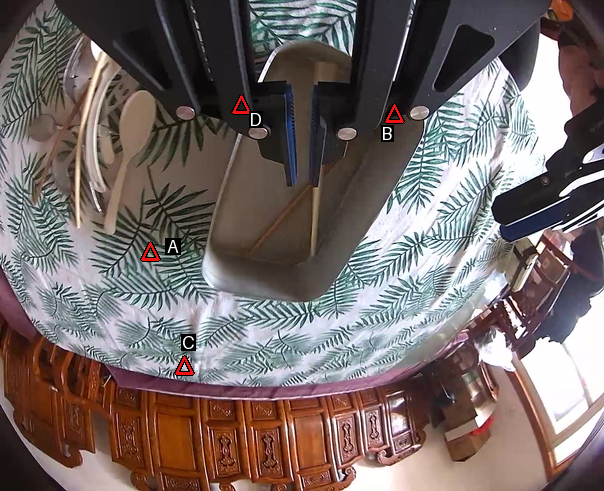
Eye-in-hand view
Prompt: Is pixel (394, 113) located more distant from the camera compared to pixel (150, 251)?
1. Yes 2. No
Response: 2.

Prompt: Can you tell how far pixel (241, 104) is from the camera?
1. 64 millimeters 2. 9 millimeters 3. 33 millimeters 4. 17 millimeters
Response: 1.

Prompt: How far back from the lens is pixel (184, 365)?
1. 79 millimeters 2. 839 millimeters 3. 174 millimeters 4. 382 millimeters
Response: 4.

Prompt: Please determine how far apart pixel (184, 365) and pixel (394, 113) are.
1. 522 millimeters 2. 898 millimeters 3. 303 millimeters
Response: 1.

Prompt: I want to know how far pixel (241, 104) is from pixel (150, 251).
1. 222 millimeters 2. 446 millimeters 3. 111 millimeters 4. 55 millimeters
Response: 1.

